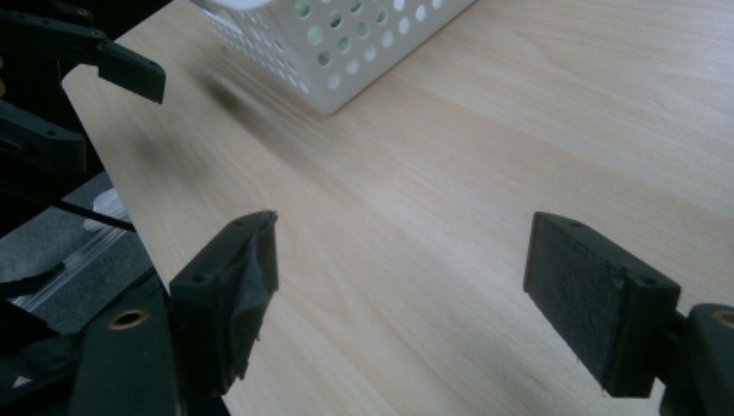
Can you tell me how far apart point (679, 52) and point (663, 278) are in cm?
18.5

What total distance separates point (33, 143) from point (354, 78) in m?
0.166

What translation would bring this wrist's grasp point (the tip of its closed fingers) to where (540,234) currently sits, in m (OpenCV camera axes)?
(0.034, -0.002, -0.020)

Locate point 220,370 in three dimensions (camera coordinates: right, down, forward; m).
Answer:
(-0.026, 0.029, 0.066)

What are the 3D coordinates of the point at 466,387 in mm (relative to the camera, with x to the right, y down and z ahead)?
(37, 66, 138)

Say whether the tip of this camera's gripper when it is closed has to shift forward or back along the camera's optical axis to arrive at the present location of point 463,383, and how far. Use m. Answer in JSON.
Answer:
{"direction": "forward", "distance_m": 0.026}

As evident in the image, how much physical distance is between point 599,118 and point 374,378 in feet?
0.526

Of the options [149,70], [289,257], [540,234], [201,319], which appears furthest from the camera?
[149,70]

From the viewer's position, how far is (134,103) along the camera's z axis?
0.342 metres

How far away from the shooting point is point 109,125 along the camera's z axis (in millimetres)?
333

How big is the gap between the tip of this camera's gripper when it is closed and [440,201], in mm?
79

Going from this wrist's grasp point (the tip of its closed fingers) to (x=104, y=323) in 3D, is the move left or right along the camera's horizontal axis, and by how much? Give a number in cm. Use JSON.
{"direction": "left", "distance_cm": 5.3}

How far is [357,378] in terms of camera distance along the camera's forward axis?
0.497 feet

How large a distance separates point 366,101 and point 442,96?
0.161 ft

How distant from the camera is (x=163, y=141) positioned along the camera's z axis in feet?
0.958

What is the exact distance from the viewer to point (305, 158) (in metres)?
0.232

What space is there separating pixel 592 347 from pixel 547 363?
67mm

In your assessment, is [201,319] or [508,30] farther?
[508,30]

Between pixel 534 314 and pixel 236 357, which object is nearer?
pixel 236 357

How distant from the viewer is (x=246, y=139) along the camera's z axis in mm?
261

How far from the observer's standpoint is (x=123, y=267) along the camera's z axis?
3.671ft

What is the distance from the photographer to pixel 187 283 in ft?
0.211

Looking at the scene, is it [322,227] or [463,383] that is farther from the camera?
[322,227]

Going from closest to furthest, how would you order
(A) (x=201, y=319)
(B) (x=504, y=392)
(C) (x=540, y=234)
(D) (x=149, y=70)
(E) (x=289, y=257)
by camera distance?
(A) (x=201, y=319)
(C) (x=540, y=234)
(B) (x=504, y=392)
(E) (x=289, y=257)
(D) (x=149, y=70)

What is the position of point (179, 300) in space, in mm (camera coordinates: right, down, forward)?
(-32, 16, 64)

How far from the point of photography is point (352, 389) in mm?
150

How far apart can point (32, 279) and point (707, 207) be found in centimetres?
157.9
